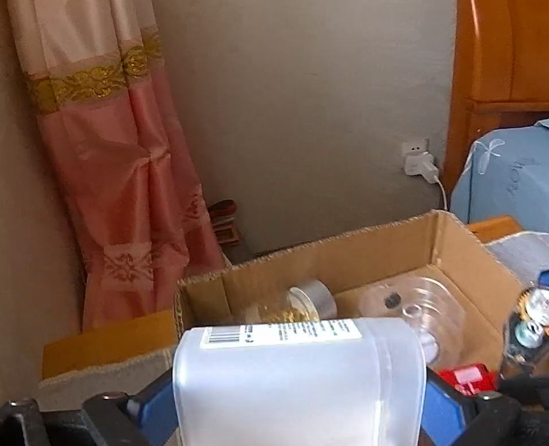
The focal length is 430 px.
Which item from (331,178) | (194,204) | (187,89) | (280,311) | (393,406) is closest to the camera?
(393,406)

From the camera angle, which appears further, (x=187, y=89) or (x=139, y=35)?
(x=187, y=89)

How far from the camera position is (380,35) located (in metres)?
0.966

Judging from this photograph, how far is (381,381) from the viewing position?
0.111 m

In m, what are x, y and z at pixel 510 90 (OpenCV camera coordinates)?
(0.567, -0.342, 0.890)

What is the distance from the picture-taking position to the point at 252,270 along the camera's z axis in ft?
1.118

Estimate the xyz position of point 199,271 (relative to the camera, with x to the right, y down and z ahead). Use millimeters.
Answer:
(-147, 94, 820)

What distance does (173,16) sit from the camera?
83.4 centimetres

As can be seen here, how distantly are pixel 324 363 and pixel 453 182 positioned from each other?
3.455 ft

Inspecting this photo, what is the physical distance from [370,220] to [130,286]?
0.802 metres

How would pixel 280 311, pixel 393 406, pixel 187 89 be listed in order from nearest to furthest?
pixel 393 406, pixel 280 311, pixel 187 89

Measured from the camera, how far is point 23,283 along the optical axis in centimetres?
48.1

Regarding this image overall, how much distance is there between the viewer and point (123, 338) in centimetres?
37.2

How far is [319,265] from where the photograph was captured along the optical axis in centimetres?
35.9

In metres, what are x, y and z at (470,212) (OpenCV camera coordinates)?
(0.493, -0.036, 0.993)

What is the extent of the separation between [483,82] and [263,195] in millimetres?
629

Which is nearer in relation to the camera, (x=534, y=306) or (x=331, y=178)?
(x=534, y=306)

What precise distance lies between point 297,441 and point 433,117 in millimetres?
1163

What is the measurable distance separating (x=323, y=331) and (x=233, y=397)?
3.2 centimetres

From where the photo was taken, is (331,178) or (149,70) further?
(331,178)

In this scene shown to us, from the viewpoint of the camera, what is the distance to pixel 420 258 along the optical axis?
392mm

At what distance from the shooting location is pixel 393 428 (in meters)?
0.109

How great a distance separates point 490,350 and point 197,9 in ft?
2.816
